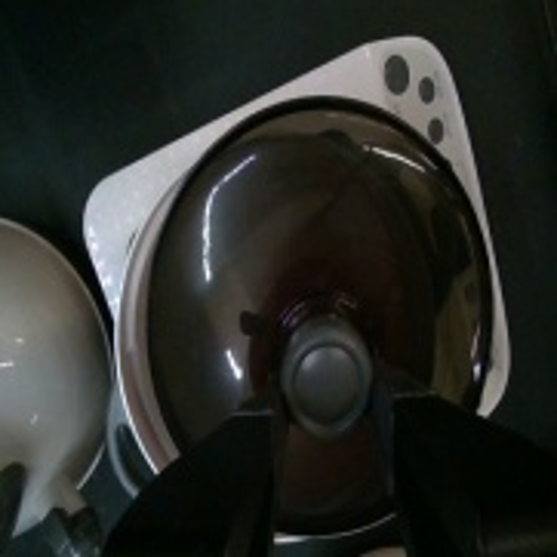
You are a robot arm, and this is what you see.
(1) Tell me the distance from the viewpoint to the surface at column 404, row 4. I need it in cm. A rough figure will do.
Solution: Approx. 27 cm
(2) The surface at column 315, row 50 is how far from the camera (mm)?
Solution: Approx. 269 mm
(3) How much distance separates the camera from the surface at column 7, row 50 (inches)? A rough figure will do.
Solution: Approx. 11 in
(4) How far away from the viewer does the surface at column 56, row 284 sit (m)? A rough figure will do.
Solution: Approx. 0.25 m
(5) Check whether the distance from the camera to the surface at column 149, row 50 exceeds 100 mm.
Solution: Yes
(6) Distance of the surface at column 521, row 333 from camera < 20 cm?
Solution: No
